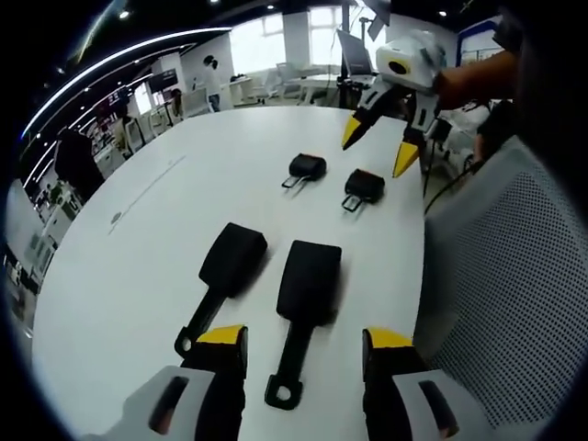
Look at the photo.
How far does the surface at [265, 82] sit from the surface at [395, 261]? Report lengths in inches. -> 145.1 in
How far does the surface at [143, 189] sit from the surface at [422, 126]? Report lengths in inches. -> 22.4 in
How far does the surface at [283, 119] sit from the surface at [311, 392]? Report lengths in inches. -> 25.2 in
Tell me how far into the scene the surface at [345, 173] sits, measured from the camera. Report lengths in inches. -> 12.6 in
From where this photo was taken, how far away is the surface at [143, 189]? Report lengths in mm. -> 357 mm
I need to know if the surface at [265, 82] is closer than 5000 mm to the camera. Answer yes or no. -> yes
